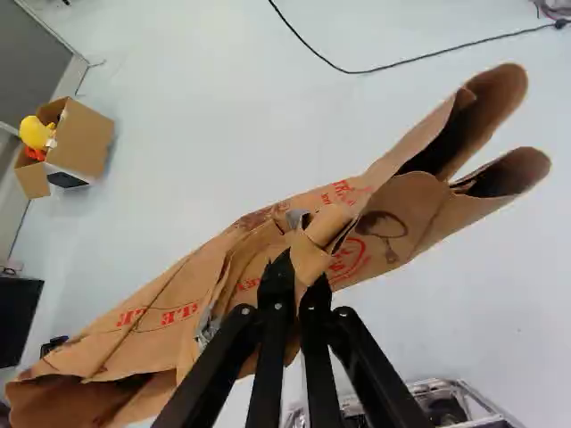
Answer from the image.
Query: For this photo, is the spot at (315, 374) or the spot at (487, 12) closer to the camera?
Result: the spot at (315, 374)
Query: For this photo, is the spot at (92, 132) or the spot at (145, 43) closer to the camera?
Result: the spot at (92, 132)
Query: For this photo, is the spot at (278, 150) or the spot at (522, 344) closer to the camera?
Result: the spot at (522, 344)
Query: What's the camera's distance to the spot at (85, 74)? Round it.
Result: 186 centimeters
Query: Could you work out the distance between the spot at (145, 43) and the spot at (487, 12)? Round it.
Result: 241 centimeters
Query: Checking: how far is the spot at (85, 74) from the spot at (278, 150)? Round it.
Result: 214 centimeters
